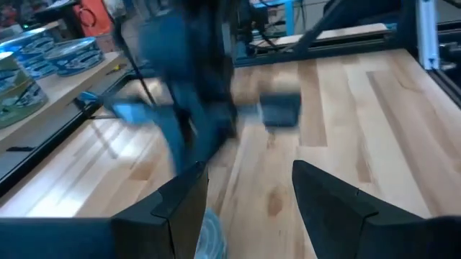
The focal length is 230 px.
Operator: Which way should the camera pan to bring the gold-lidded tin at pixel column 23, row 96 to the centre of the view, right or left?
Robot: Left
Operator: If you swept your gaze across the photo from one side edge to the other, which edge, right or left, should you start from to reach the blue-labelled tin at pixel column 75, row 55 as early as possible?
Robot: Left
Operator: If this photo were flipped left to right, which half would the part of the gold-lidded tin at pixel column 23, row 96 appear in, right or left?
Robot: Right
